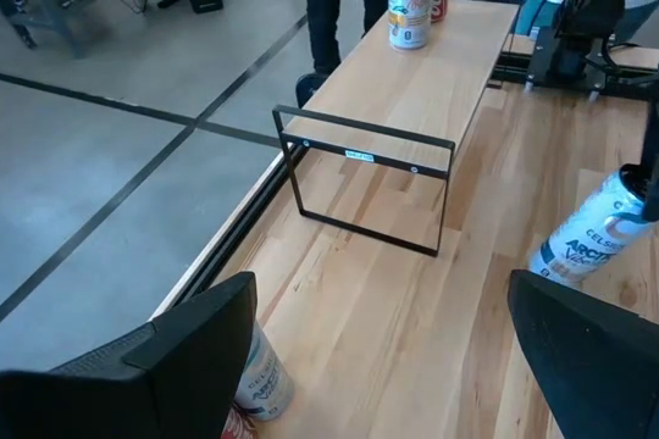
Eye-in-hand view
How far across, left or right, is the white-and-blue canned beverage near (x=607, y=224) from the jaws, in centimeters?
21.9 cm to the right
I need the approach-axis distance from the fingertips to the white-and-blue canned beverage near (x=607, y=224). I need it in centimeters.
23.2 cm
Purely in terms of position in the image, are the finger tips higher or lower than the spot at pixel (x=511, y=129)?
lower
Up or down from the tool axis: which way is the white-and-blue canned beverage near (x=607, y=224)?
down
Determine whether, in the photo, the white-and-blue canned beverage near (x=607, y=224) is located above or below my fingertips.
above
